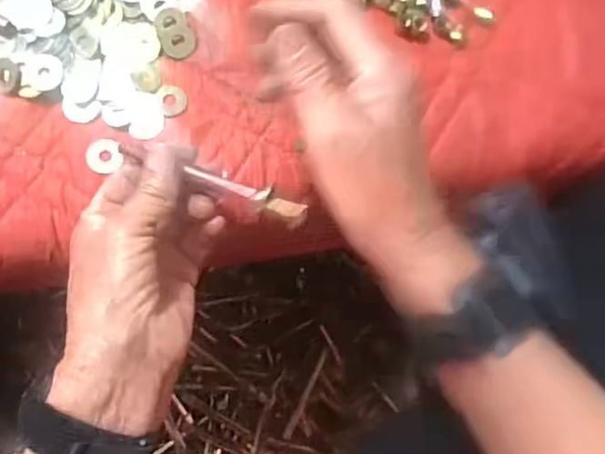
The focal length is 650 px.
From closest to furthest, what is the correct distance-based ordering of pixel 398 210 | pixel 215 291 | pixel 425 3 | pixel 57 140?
1. pixel 398 210
2. pixel 57 140
3. pixel 425 3
4. pixel 215 291

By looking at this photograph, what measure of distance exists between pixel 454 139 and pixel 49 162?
0.257 m

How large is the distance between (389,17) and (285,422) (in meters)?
0.422

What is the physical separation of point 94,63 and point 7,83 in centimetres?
5.5

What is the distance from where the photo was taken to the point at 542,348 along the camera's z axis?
1.036 feet

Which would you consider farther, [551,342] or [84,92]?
[84,92]

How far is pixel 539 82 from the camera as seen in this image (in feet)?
1.469

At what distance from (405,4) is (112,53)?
0.196 m

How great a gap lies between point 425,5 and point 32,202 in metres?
0.285

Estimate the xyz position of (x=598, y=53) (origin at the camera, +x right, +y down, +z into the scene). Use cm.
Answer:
(19.5, -11.8, 45.7)

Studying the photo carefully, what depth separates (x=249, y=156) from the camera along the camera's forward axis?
0.403 metres

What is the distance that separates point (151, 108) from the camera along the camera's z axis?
39.9 cm

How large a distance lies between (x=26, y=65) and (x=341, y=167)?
222 millimetres

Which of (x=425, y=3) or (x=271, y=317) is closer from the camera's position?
(x=425, y=3)

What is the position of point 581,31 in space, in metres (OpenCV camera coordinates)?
(0.186, -0.134, 0.460)

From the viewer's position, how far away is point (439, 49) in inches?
17.37

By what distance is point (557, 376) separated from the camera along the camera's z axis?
313 millimetres

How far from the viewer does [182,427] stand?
0.645 m

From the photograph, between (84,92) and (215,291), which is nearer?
(84,92)

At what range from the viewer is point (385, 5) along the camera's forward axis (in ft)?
1.431

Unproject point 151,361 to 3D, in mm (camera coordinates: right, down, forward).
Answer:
(-73, 64, 309)

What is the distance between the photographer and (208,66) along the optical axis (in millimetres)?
412

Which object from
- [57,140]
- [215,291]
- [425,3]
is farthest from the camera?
[215,291]
